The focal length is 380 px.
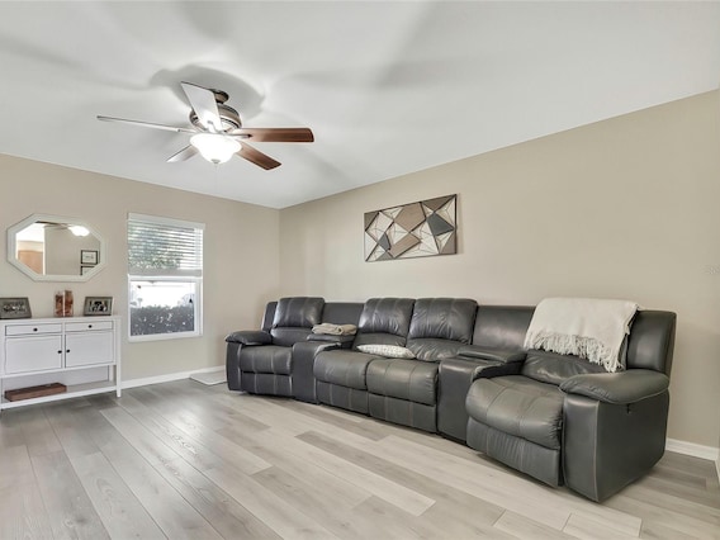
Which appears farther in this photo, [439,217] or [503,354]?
[439,217]

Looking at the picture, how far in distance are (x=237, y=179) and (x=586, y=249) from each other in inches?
145

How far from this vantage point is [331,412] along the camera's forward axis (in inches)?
134

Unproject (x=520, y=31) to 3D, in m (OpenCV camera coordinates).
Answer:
(0.85, -1.28, 2.08)

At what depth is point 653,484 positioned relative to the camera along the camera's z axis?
2.18 meters

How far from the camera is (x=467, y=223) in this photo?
3.81 metres

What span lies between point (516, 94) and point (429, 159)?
1250 millimetres

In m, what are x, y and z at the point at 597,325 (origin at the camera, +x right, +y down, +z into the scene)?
(1.56, 0.36, 2.57)

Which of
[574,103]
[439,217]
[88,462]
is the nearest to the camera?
[88,462]

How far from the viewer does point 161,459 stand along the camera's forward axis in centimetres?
240

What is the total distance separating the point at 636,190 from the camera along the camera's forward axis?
9.32 feet

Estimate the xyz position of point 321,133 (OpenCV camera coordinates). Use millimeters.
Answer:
(-344, -1194, 3328)

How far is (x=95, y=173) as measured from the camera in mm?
4085

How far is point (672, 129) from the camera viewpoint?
272cm

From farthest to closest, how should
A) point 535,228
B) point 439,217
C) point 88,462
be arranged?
point 439,217
point 535,228
point 88,462

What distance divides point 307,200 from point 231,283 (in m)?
1.59

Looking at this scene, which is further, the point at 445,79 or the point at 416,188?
the point at 416,188

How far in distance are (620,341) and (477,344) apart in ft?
3.33

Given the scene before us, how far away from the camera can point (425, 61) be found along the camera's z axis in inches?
91.3

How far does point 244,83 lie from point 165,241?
9.40 feet

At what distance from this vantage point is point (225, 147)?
264cm

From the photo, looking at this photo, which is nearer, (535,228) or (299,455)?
(299,455)

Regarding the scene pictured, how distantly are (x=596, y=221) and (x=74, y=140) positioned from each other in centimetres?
446
